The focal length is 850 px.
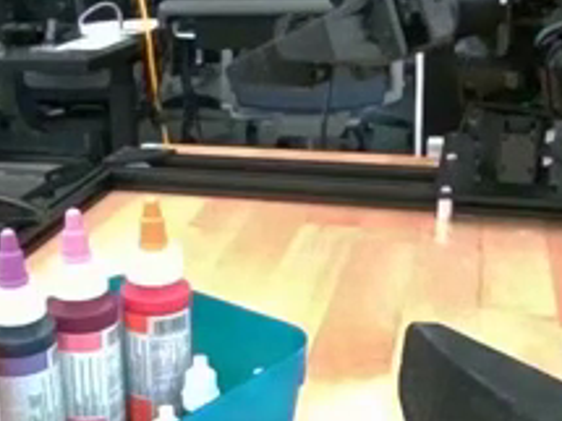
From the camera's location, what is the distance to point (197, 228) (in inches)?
28.64

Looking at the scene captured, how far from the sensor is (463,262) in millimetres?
664

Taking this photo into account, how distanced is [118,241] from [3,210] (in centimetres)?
9.9

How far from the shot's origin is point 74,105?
10.333ft

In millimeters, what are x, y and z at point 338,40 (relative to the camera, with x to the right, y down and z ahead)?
(34, -110, 564)

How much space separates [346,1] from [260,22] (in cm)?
56.7

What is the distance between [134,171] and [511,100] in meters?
0.354

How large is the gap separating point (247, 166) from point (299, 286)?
0.903 ft

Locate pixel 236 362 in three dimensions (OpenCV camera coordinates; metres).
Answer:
(-0.023, 0.074, 0.416)

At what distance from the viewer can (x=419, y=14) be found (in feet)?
1.823

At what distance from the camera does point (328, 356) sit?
0.518m

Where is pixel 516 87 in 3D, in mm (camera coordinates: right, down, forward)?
(180, -97, 710)

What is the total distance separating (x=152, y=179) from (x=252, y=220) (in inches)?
5.29

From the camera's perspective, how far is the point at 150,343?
1.225ft

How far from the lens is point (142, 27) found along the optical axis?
2.377 meters

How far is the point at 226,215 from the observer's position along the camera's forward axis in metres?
0.758

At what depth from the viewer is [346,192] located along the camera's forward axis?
79.6 centimetres
